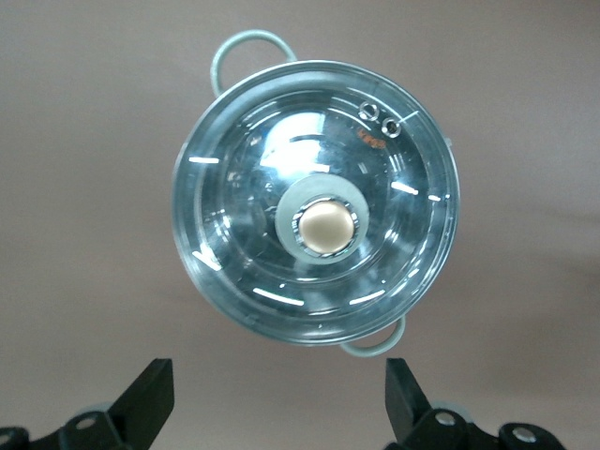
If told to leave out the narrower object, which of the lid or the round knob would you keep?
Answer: The lid
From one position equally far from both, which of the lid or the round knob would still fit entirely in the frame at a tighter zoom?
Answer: The round knob
